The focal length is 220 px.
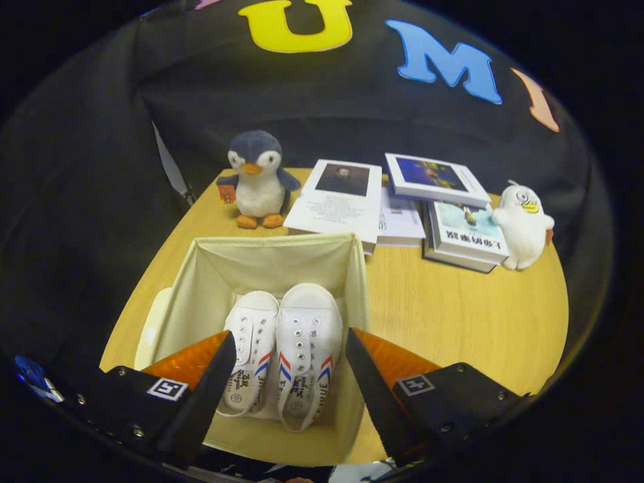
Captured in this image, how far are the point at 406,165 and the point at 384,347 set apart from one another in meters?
0.497

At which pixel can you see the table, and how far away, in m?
(458, 316), 0.324 m

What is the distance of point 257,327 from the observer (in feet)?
0.848

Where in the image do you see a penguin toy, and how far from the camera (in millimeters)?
(258, 180), 408 millimeters

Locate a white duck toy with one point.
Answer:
(523, 226)

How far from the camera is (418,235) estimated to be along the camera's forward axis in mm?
417

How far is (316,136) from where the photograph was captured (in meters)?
0.658

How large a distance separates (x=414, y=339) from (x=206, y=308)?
326mm

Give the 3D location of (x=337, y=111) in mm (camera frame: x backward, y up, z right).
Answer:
(-576, 464, 66)

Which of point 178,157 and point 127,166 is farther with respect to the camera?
point 178,157

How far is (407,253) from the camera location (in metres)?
0.427

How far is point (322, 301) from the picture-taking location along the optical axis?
272 mm

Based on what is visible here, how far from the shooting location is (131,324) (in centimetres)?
31.9

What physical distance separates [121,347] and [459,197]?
843 mm

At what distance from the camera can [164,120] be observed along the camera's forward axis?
0.588 meters

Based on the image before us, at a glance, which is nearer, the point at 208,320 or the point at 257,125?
the point at 208,320

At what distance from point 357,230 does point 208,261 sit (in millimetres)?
247

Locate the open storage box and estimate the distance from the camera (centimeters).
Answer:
(270, 259), 26.6 centimeters

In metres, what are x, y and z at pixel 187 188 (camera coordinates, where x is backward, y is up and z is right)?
(-0.941, 0.324, -0.672)

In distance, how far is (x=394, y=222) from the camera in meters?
0.447
